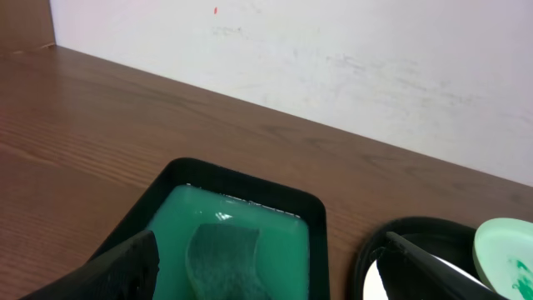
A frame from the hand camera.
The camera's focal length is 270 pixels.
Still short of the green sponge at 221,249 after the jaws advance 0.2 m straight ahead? no
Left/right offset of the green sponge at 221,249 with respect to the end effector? From here, 0.043 m left.
